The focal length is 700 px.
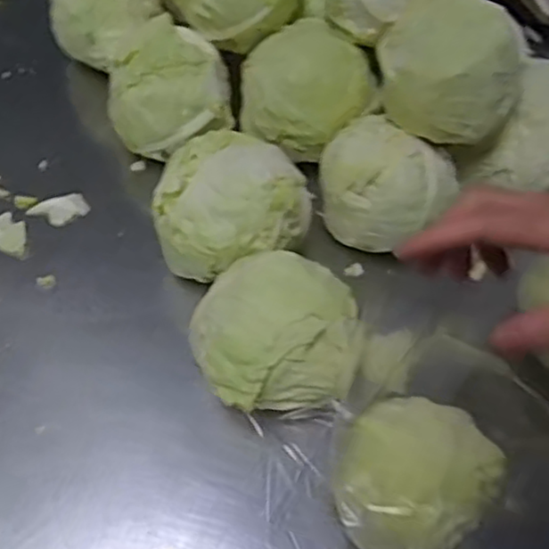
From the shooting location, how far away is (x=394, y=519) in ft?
1.474

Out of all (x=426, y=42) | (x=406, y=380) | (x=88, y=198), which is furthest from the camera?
(x=88, y=198)

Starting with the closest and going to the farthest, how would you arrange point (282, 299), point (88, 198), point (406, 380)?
point (282, 299)
point (406, 380)
point (88, 198)

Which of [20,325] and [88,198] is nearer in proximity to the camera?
[20,325]

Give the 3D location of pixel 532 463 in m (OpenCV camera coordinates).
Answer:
(0.203, 0.151, 0.584)

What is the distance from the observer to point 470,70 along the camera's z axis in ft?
1.830

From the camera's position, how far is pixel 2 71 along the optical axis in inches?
31.09

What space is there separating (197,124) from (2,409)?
0.315 m

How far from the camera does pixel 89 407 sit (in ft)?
1.899

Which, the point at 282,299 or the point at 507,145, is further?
the point at 507,145

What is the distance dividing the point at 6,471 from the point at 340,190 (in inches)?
14.36

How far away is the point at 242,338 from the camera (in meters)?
0.505

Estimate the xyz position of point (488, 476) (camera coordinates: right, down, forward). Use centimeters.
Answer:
(13.6, 13.0, 47.0)

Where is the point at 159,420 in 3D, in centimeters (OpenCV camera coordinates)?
(-9.7, 12.1, 57.9)

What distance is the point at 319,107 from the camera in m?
0.657

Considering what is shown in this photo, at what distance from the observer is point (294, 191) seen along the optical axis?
0.604 meters

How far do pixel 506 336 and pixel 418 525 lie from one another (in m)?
0.175

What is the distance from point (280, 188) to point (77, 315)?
21.6cm

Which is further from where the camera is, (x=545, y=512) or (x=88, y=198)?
(x=88, y=198)

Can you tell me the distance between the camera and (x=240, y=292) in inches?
20.44

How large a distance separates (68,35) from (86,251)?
0.803 ft

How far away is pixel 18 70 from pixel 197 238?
1.231 feet

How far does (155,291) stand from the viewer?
65.7 centimetres
